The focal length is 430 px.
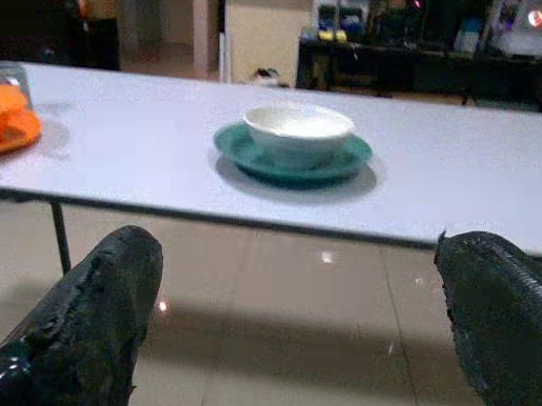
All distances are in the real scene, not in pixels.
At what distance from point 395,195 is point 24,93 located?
25.55 inches

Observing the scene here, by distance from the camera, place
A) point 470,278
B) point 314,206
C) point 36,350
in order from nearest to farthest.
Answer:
point 36,350 < point 470,278 < point 314,206

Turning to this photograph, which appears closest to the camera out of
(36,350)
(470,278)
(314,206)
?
(36,350)

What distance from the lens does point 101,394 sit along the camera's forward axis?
0.068 meters

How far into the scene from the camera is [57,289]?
69 mm

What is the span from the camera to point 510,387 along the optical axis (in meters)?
0.073

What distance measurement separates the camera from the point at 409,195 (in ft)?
1.760

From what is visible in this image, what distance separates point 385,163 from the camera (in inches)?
24.52

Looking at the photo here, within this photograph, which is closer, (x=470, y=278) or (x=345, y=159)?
(x=470, y=278)

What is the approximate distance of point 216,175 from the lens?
553mm

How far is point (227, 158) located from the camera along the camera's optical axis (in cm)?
60.4

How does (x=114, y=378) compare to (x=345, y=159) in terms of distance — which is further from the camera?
(x=345, y=159)

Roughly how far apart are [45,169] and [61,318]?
0.554 metres

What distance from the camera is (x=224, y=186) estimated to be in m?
0.526

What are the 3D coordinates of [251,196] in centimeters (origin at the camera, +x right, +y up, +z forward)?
(-2.4, 0.8, 50.7)

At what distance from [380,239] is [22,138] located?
510 millimetres

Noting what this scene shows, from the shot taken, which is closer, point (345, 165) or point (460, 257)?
point (460, 257)

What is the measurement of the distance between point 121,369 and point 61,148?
61.3cm

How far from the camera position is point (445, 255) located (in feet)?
0.316

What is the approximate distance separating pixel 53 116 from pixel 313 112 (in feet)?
1.484

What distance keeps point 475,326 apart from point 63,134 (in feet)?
2.293

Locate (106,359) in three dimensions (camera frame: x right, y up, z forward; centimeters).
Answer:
(-2.7, -2.6, 7.0)

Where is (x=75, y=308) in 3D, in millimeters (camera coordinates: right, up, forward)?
(-30, -16, 65)
